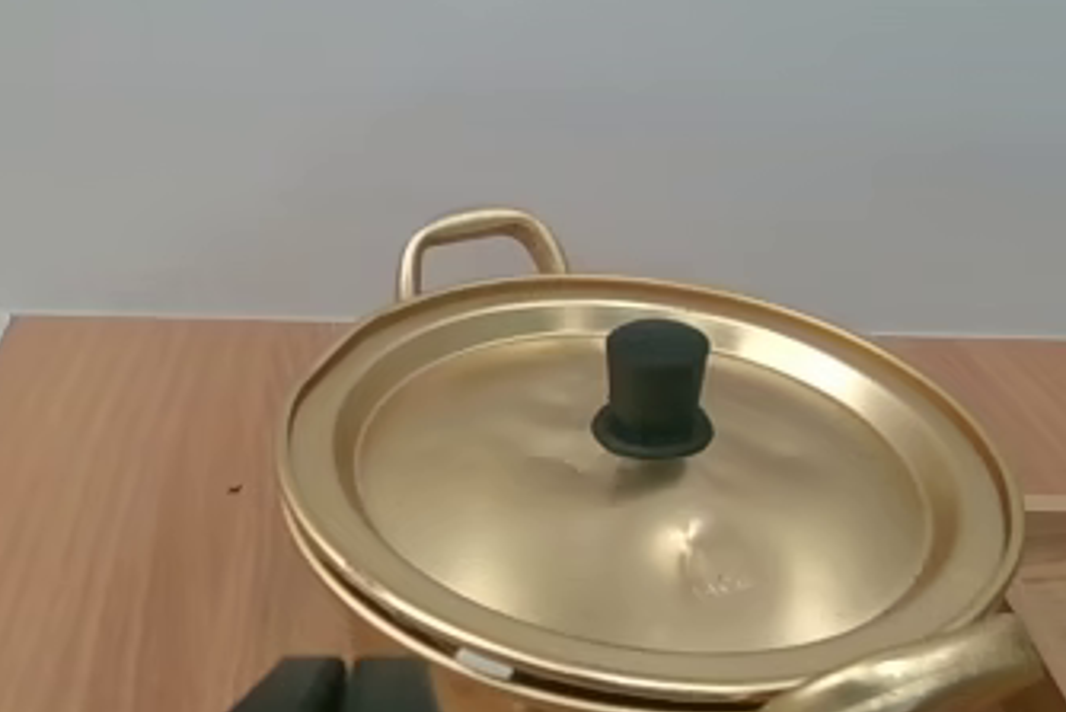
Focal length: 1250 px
what is distance between the gold pot at (671, 598) and the black knob at (652, 384)
Use a full sentence.

The direct distance between the gold pot and the black knob works out to 5.1 cm.

Can you estimate how wide the black knob actually is? Use a full sentence.

The black knob measures 2.1 cm across.

Let me know the length of the black knob. Use a full sentence.

In real life, the black knob is about 3.3 cm long.

